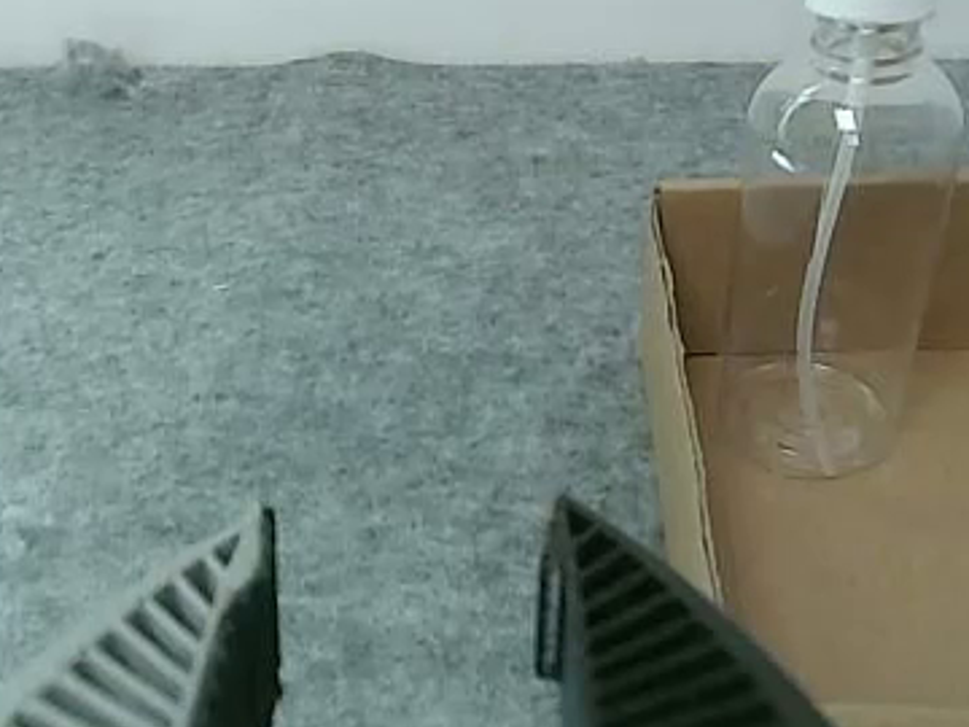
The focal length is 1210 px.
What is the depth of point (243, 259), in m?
0.438
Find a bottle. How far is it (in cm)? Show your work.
Location: (851, 146)
Endpoints: (750, 109), (961, 135)
Size in the image = √((961 - 750)² + (135 - 109)²) = 213 px
True size ≈ 4.7 cm
Depth = focal length · true size / size in the image = 1210 · 4.7 / 213 = 26.7 cm
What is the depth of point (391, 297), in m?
0.410
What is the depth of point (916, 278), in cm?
29.8
